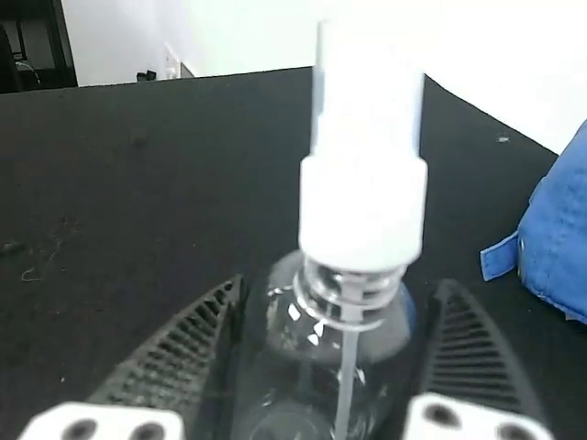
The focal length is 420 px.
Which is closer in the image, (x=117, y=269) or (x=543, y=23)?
(x=117, y=269)

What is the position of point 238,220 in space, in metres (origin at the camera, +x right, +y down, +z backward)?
(-0.028, 0.003, -0.237)

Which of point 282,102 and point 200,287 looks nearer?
point 200,287

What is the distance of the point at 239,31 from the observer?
922 millimetres

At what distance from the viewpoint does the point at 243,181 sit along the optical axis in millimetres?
264

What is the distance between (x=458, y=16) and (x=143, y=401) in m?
0.478

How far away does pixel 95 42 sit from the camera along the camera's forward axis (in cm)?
152.9

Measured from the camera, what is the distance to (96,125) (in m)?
0.291

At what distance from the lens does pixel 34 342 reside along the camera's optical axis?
172 mm

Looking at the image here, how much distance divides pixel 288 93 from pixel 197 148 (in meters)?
0.119

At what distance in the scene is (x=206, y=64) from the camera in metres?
1.157

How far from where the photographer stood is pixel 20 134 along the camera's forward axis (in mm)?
273

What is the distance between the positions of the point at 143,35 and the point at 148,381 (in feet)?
5.535

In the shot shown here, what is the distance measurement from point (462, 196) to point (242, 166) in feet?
0.496

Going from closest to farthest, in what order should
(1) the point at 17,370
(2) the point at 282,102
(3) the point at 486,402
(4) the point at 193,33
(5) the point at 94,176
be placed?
1. (3) the point at 486,402
2. (1) the point at 17,370
3. (5) the point at 94,176
4. (2) the point at 282,102
5. (4) the point at 193,33

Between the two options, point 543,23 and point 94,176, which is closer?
point 94,176

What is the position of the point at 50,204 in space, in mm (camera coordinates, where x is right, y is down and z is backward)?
(-130, -6, -229)

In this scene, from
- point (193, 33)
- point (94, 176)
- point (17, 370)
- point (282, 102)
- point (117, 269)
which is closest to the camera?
point (17, 370)

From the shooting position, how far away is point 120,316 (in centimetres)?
18.4

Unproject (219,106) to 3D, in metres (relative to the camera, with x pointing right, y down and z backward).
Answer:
(-0.054, -0.087, -0.332)

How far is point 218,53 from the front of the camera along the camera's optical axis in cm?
105.7

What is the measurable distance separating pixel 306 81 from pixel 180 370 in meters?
0.338

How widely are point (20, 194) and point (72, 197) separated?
0.028 m
